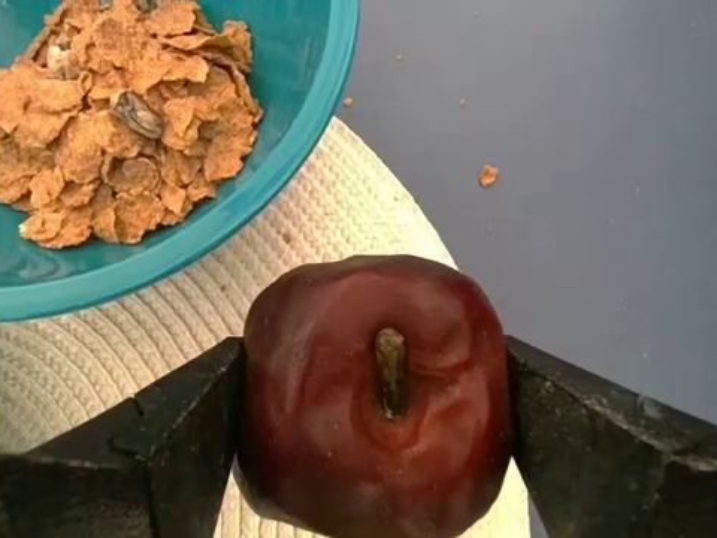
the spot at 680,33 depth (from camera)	20.8 cm.
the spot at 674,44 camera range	20.7 cm.
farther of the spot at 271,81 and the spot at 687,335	The spot at 687,335.
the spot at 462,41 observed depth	19.5 cm.
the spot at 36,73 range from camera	13.7 cm.
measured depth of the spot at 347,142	17.4 cm.
